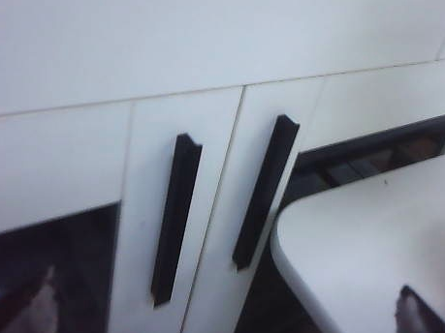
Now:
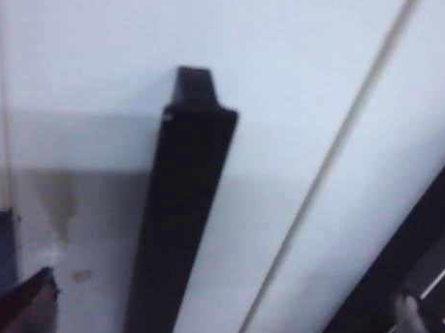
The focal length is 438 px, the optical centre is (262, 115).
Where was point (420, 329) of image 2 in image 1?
on the gripper
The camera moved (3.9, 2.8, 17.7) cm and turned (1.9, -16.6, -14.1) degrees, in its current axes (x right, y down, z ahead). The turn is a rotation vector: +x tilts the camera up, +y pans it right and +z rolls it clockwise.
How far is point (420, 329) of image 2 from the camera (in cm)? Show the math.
In image 1: it moves with the camera, so can't triangulate
Depth by eye ≈ 8.4 cm
